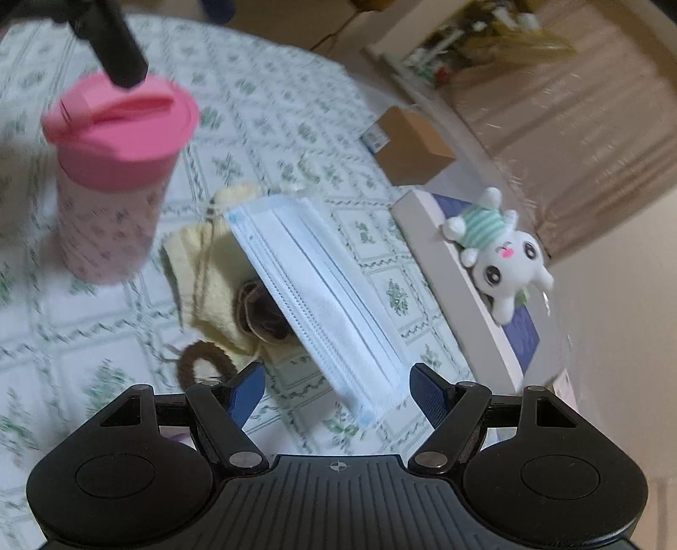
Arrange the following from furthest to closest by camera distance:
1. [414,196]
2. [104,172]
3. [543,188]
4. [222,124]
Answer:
[543,188] → [414,196] → [222,124] → [104,172]

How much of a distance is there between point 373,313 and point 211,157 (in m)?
0.252

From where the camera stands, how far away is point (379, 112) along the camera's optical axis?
28.65 inches

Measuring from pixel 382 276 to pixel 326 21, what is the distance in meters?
1.523

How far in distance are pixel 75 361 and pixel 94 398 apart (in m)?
0.028

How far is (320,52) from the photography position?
4.379 feet

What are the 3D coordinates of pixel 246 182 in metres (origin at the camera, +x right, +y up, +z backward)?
(-0.100, 0.123, -0.327)

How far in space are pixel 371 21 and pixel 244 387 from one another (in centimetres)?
184.3

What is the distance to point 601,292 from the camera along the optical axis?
3.015ft

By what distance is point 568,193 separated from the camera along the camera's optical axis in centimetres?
148.0

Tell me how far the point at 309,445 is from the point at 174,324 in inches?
5.67

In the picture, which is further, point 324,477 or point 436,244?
point 436,244

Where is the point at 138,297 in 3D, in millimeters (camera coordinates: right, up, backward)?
(-149, -3, -205)

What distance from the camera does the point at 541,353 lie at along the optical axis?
0.735 metres

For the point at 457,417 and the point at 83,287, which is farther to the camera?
the point at 83,287

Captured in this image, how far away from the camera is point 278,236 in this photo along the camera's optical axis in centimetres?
19.9

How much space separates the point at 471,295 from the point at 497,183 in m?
1.633

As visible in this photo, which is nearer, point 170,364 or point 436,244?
point 170,364

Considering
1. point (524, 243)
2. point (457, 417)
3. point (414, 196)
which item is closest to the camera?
point (457, 417)

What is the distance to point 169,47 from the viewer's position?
1.115 feet

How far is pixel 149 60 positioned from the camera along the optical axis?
303 mm

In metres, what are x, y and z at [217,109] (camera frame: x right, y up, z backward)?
(-0.158, 0.242, -0.348)

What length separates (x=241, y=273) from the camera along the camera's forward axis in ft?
0.724
